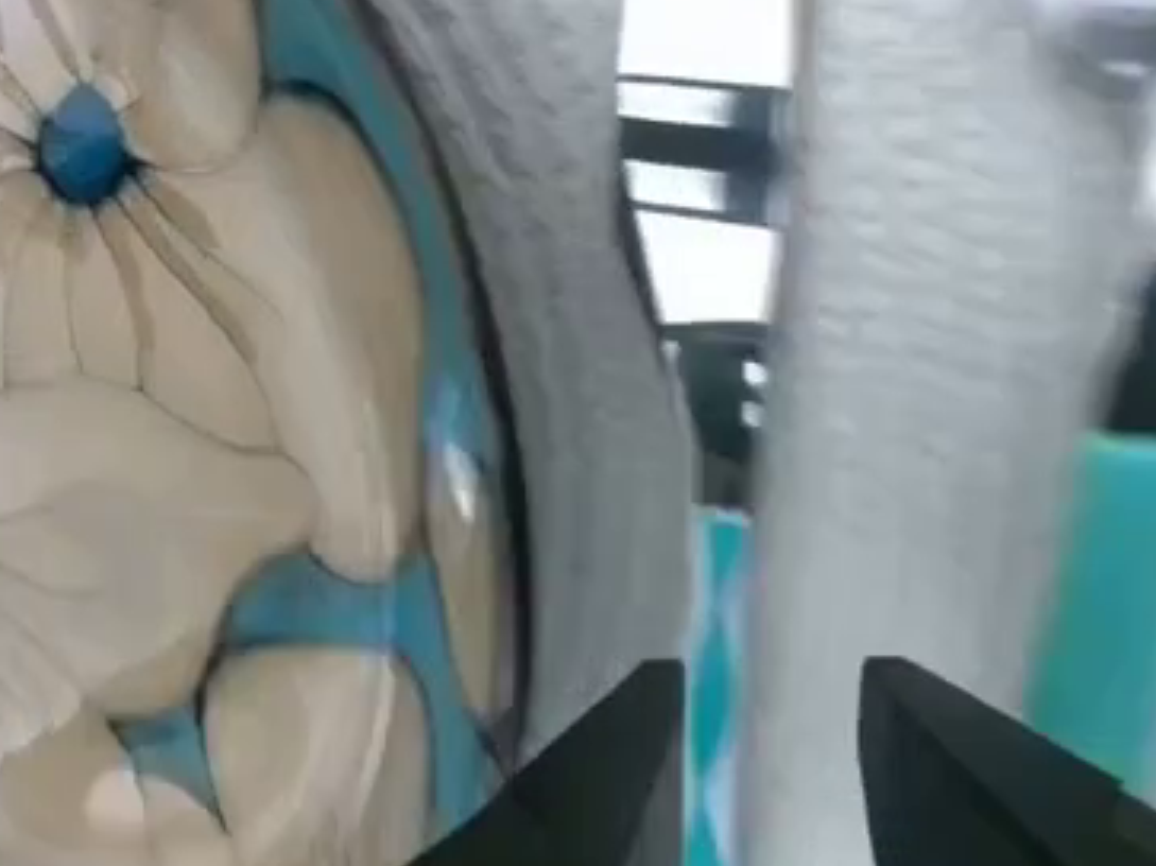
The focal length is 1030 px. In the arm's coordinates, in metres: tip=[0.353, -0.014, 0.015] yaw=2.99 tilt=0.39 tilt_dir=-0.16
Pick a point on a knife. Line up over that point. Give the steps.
Knife: pixel (714, 752)
Spot straight below the gripper: (808, 637)
Gap right in the picture ≈ -0.010 m
Gap up in the picture ≈ -0.018 m
Picture right, in the arm's axes = (cos(yaw), sin(yaw)) = (cos(2.99), sin(2.99)) = (-0.989, 0.151)
Picture up, in the arm's axes = (-sin(yaw), cos(yaw)) = (-0.151, -0.989)
Move = gap right * picture right + gap up * picture up = -0.010 * (-0.989, 0.151) + (-0.018) * (-0.151, -0.989) = (0.013, 0.016) m
Goal = tip + move = (0.353, -0.014) + (0.013, 0.016) = (0.366, 0.002) m
Distance to move = sqrt(0.013^2 + 0.016^2) = 0.021 m
Lined up before the move (within 0.02 m)? 0.021 >= 0.02, so no
